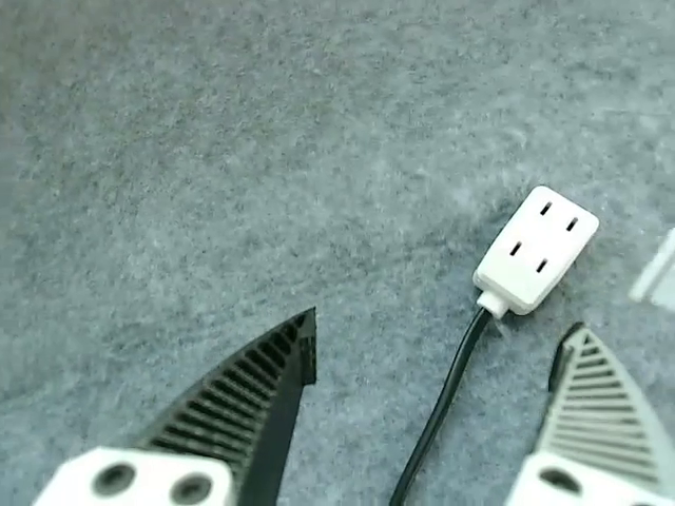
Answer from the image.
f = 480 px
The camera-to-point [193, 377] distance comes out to 9 inches.
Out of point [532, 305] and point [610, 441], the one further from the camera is point [532, 305].
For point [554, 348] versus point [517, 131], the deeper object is point [517, 131].
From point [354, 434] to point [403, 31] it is 8 inches.
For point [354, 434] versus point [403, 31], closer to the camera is point [354, 434].
